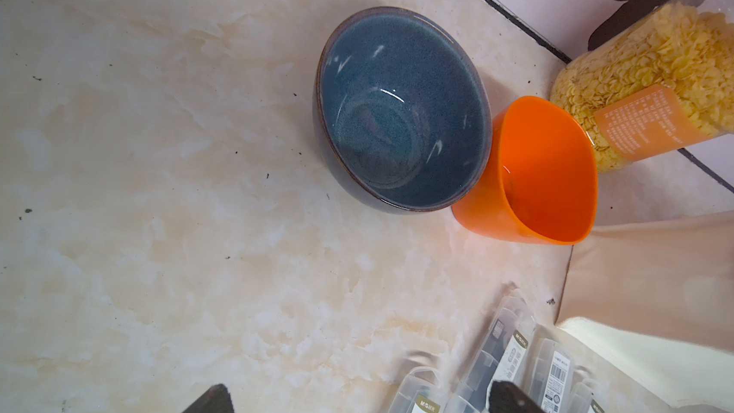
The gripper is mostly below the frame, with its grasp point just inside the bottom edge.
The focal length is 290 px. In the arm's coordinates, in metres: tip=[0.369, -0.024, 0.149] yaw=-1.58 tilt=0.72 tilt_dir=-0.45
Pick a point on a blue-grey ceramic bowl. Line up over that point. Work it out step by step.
Blue-grey ceramic bowl: pixel (402, 112)
Going straight down, the gripper lands at: (295, 341)
Offset right in the picture ≈ 0.085 m
Offset up in the picture ≈ 0.185 m
Picture right, in the arm's axes = (cos(yaw), sin(yaw)) = (cos(-1.58), sin(-1.58)) = (-0.009, -1.000)
Picture up, in the arm's axes = (-sin(yaw), cos(yaw)) = (1.000, -0.009)
Move = offset right × picture right + offset up × picture up = 0.085 × (-0.009, -1.000) + 0.185 × (1.000, -0.009) = (0.184, -0.087) m
Goal = tip + move = (0.369, -0.024) + (0.184, -0.087) = (0.553, -0.111) m
Distance to move = √(0.184² + (-0.087)²) = 0.204 m
Already lined up (within 0.02 m)? 0.204 ≥ 0.02, so no
